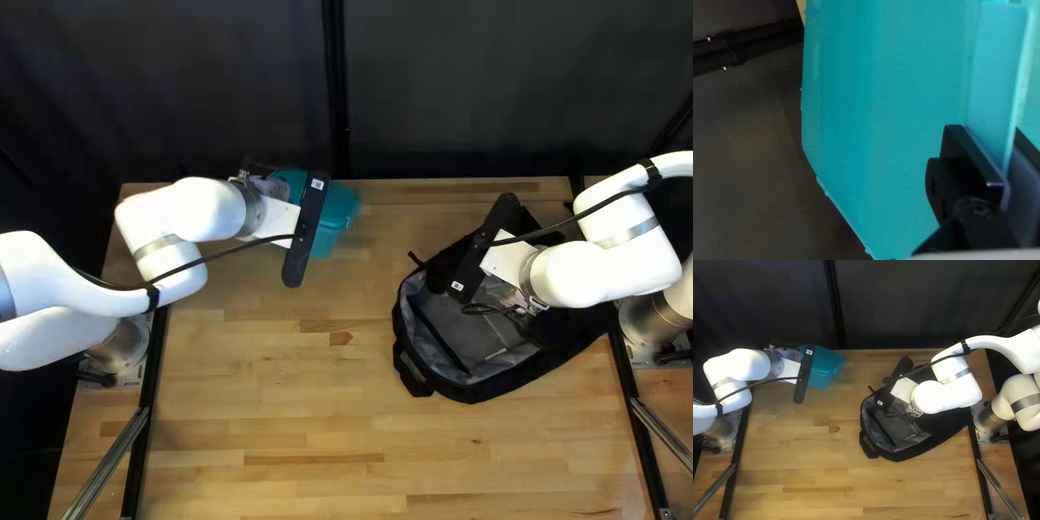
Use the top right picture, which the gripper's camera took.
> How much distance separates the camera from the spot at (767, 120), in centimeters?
About 60.7 centimeters from the camera.
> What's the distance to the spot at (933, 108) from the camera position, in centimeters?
The camera is 17.6 centimeters from the spot at (933, 108).
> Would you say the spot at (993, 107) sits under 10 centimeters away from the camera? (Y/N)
N
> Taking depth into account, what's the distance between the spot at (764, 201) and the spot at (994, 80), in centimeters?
My estimate is 49.7 centimeters.
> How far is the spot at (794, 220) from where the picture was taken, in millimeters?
625 millimeters from the camera.
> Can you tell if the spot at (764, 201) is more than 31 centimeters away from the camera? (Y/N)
Y
